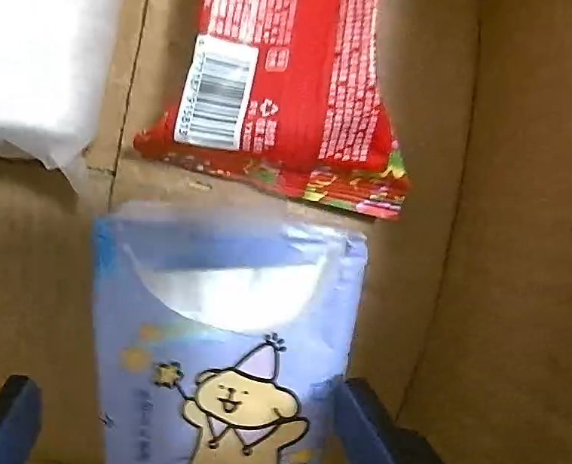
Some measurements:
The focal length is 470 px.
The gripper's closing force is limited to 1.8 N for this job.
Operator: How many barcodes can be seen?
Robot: One
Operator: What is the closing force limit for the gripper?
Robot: 1.8 N
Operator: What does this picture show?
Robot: It shows a few packaged items in a cardboard box, with dark gripper fingers at the bottom edge.
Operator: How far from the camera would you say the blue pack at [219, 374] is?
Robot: 0.096 metres.
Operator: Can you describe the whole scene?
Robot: The view looks down into a brown cardboard box holding a red packet, a blue pack with a cartoon dog on it, and a white item that is partly out of view. The red packet lies above the blue pack, and the white item is at the top left. Dark gripper fingers reach in at the bottom left and near the lower right of the blue pack.
